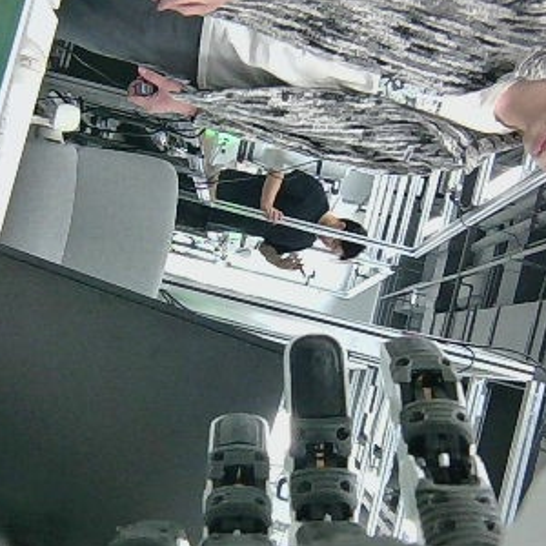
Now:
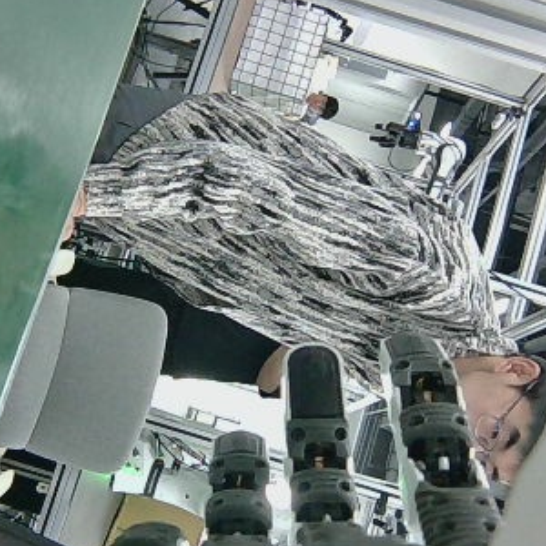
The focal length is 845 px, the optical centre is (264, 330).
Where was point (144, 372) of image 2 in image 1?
[158, 230]
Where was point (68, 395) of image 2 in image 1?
[84, 256]
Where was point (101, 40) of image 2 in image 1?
out of view
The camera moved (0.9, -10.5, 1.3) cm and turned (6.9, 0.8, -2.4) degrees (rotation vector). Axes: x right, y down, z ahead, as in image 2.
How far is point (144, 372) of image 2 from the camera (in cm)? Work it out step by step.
In image 1: (158, 230)
Lens distortion: small
Without the rotation = (158, 230) rotated by (-6.9, -0.8, 2.4) degrees = (149, 328)
Disparity in y = 328 - 372 = -44 px
Pixels from centre = 328 - 330 = -2 px
Depth = (focal length · move down - pixels from centre · move ahead) / disparity = (845 · (-10.5) - (-2) · 1.3) / (-44) = (-8872.5 - (-2.6)) / (-44) = -8869.9 / (-44) = 201.6 cm
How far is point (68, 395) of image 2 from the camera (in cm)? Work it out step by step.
In image 1: (84, 256)
Lens distortion: small
Without the rotation = (84, 256) rotated by (-6.9, -0.8, 2.4) degrees = (73, 350)
Disparity in y = 350 - 395 = -45 px
Pixels from centre = 350 - 330 = 20 px
Depth = (focal length · move down - pixels from centre · move ahead) / disparity = (845 · (-10.5) - 20 · 1.3) / (-45) = (-8872.5 - 26) / (-45) = -8898.5 / (-45) = 197.7 cm
